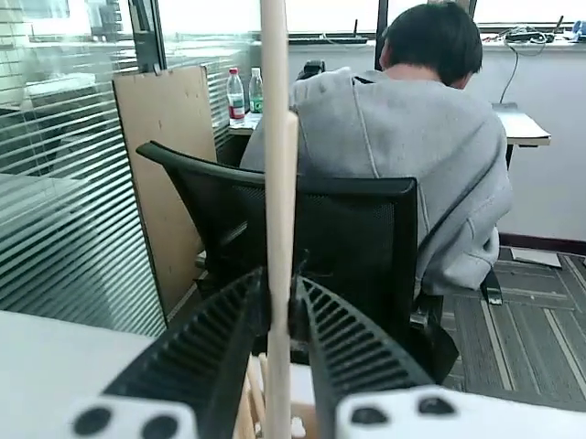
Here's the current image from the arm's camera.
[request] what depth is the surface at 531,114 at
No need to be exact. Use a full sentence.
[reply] Seen from the camera, the surface at 531,114 lies at a depth of 189 cm.
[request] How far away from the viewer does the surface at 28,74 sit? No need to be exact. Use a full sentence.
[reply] The z-distance from the camera to the surface at 28,74 is 80 cm.
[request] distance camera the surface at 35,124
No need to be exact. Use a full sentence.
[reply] From the lens, the surface at 35,124 is about 81 cm away.
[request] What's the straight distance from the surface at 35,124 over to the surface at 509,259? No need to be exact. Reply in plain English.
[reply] Straight-line distance, the surface at 35,124 to the surface at 509,259: 198 cm.
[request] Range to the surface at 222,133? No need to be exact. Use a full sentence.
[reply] The z-distance from the camera to the surface at 222,133 is 157 cm.
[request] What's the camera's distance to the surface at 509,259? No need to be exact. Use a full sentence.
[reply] Along the camera's viewing axis, the surface at 509,259 is 201 cm out.
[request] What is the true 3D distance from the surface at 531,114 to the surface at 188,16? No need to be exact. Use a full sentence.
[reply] As the crow flies, the surface at 531,114 to the surface at 188,16 is 153 cm.
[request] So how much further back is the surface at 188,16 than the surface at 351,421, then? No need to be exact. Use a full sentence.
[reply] Relative to the camera, the surface at 188,16 is deeper than the surface at 351,421 by 129 cm.
